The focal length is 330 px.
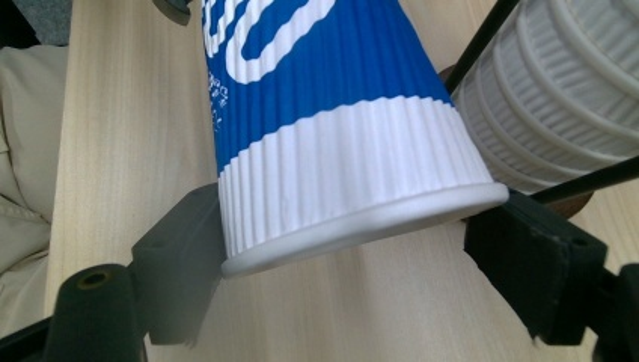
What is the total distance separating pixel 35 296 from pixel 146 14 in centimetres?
23.0

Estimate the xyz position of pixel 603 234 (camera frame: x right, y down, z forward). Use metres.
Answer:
(0.158, 0.029, 0.180)

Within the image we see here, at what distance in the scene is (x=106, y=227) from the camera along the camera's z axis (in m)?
0.174

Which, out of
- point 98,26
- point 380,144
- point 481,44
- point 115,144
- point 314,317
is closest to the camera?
point 380,144

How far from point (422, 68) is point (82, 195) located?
0.627 feet

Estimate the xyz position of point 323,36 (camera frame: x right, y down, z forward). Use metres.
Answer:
(0.001, -0.027, 0.062)

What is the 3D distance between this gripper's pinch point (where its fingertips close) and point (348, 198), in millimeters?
60

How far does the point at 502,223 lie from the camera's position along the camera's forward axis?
77 mm

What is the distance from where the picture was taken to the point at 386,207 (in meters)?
0.052

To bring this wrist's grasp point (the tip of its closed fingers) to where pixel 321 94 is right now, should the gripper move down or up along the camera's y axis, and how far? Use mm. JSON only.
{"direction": "up", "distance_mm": 24}

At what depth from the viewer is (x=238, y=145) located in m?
0.064

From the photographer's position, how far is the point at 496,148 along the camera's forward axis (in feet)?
0.455

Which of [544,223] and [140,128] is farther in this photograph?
[140,128]

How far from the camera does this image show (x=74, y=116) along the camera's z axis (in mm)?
192

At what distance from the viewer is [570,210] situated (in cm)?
17.3

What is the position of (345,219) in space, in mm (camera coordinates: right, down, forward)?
(4, 6, 52)

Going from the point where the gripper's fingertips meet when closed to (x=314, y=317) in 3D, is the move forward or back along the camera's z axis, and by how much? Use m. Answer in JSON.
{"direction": "forward", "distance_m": 0.052}

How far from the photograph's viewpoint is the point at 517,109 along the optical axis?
0.119m

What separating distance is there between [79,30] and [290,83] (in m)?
0.224

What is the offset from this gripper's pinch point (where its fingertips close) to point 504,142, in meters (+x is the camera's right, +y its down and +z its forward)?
(0.067, -0.024, 0.020)

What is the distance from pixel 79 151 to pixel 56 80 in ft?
0.490

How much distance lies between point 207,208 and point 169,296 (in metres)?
0.020

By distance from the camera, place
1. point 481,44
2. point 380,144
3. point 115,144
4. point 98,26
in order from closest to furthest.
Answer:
point 380,144
point 481,44
point 115,144
point 98,26

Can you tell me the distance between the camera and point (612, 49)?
85 millimetres

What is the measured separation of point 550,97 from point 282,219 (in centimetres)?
10.1

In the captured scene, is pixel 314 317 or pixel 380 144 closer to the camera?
pixel 380 144

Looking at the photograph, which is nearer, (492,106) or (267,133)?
(267,133)
